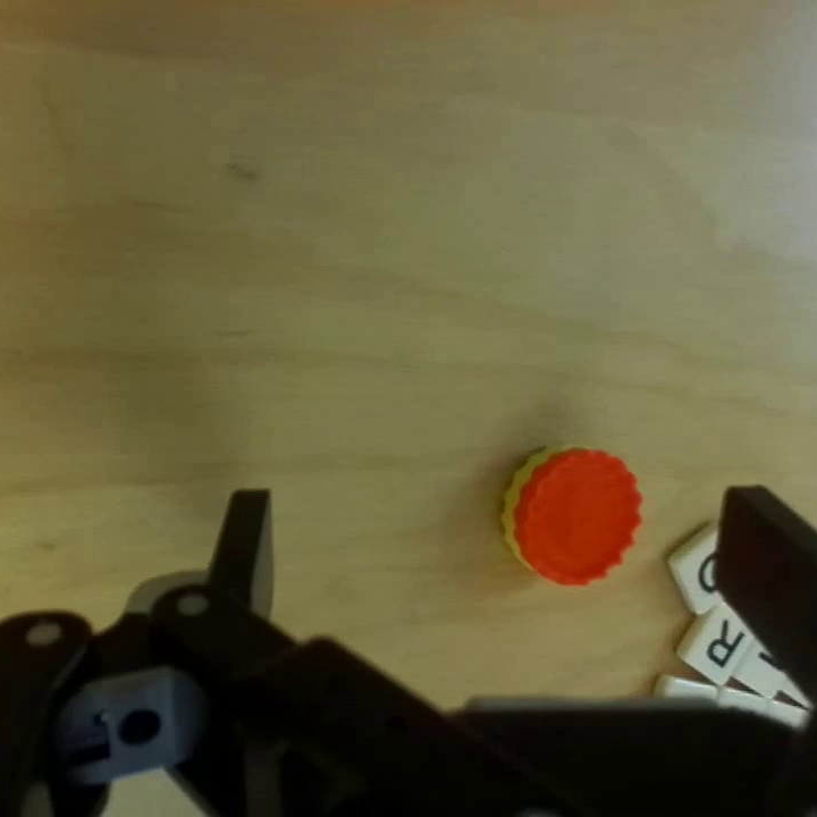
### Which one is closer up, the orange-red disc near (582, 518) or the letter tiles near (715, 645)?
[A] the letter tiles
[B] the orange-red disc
[B] the orange-red disc

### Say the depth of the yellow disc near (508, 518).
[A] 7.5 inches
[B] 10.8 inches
[A] 7.5 inches

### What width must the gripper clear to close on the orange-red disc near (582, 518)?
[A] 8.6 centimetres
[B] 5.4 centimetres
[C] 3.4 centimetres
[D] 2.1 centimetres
[C] 3.4 centimetres

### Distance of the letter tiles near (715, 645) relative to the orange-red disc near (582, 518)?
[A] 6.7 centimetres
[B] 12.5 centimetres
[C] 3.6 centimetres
[A] 6.7 centimetres

